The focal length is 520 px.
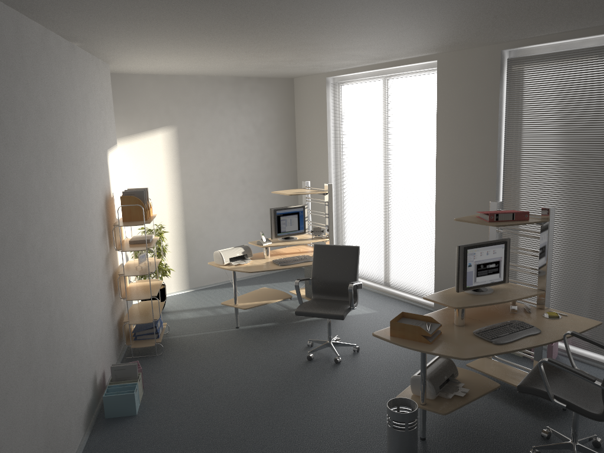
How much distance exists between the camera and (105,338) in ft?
15.8

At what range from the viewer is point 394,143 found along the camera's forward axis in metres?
6.76

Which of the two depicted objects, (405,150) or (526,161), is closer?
(526,161)

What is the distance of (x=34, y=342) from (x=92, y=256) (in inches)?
59.1

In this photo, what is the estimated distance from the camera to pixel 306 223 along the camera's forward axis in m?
6.52

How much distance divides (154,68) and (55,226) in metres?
3.22

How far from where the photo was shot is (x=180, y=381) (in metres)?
4.79

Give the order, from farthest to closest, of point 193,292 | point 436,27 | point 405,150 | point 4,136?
point 193,292
point 405,150
point 436,27
point 4,136

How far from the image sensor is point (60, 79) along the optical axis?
3911mm

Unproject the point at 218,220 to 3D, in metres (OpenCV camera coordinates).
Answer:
(-1.22, -0.08, 7.62)

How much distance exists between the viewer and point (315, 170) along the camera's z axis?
25.9ft

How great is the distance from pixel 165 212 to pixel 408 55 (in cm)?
374

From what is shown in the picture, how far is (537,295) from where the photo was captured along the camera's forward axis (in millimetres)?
4139

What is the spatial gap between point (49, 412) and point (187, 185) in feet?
14.3

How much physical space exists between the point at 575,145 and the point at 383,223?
279cm

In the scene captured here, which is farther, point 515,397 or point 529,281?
point 529,281

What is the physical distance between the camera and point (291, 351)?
5357 millimetres

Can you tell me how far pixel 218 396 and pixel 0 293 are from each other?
2.29 metres

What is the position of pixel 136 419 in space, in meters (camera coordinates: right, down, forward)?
(-1.32, 1.54, 4.18)

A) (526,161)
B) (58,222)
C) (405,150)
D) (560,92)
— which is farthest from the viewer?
(405,150)

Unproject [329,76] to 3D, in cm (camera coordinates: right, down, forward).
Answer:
(39, -210, 735)

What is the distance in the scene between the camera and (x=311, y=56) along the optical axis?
5.60 meters

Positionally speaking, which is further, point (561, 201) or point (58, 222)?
point (561, 201)
